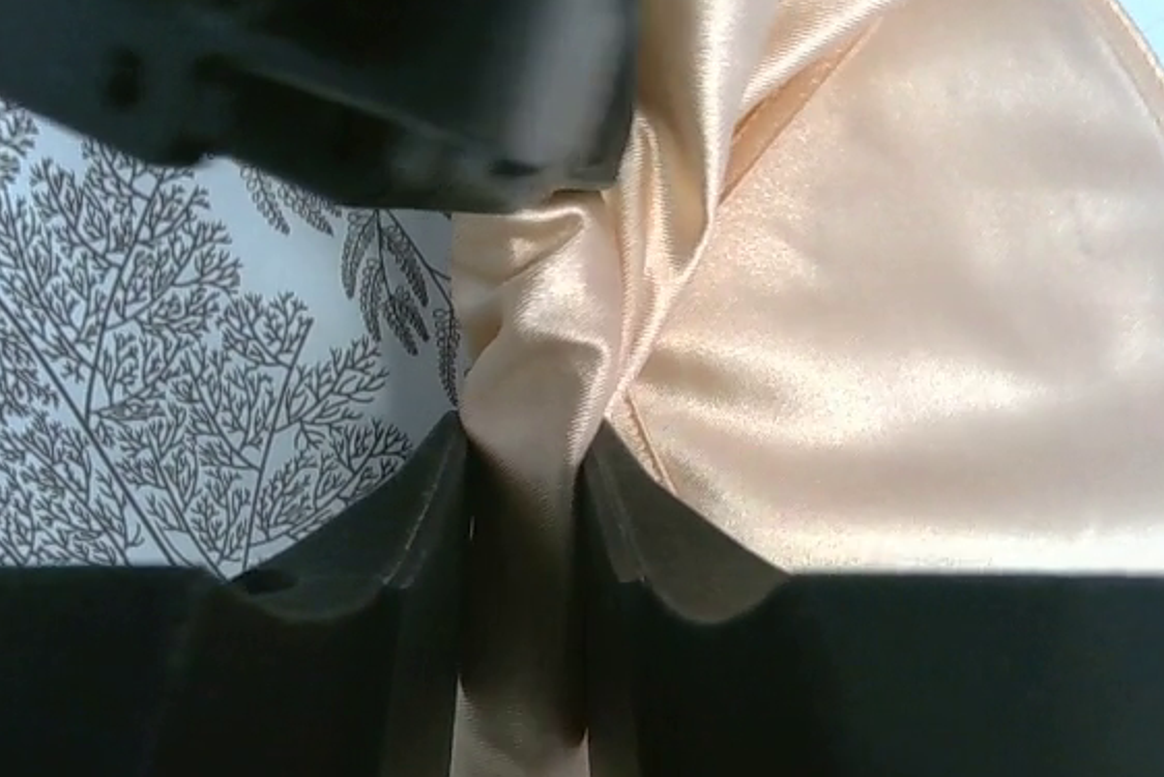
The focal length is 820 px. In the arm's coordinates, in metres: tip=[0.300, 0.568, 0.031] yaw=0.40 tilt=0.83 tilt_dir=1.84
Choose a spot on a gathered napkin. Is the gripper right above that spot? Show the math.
Gathered napkin: pixel (873, 301)
Going straight down, the gripper lands at: (523, 430)
Error right in the picture ≈ 0.069 m
Error up in the picture ≈ 0.023 m
Picture right, in the arm's axes = (cos(yaw), sin(yaw)) = (cos(0.40), sin(0.40)) = (0.921, 0.389)
Picture up, in the arm's axes = (-sin(yaw), cos(yaw)) = (-0.389, 0.921)
Move = error right · picture right + error up · picture up = 0.069 · (0.921, 0.389) + 0.023 · (-0.389, 0.921) = (0.055, 0.048) m
New position = tip + move = (0.300, 0.568) + (0.055, 0.048) = (0.355, 0.616) m
Distance to move = √(0.055² + 0.048²) = 0.073 m
Lined up (within 0.02 m)? 0.073 ≥ 0.02, so no
